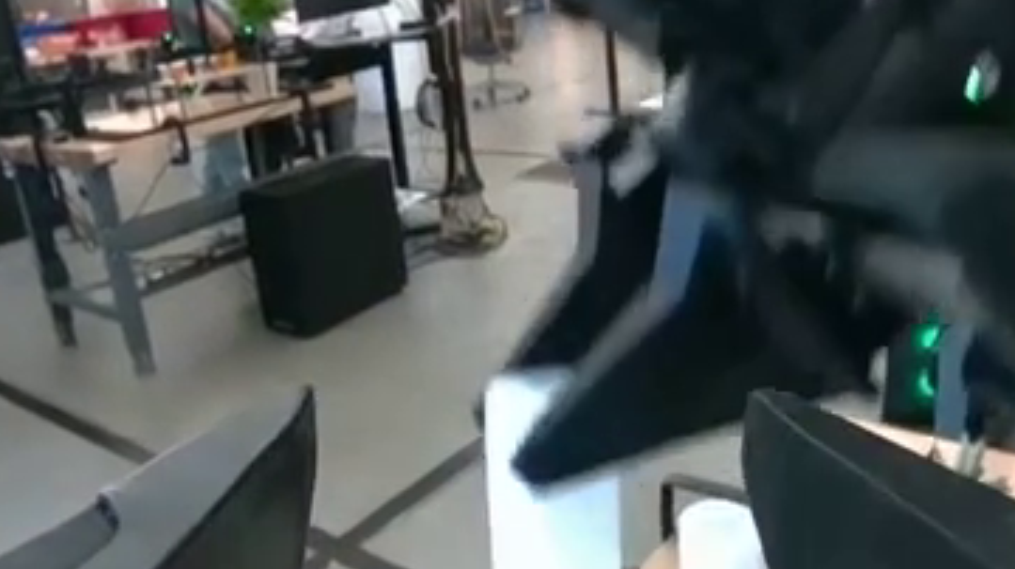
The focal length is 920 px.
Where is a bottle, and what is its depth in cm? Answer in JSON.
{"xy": [556, 525], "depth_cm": 23.7}
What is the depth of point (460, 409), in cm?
275.9
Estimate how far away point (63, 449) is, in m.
2.724
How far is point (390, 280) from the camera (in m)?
3.761
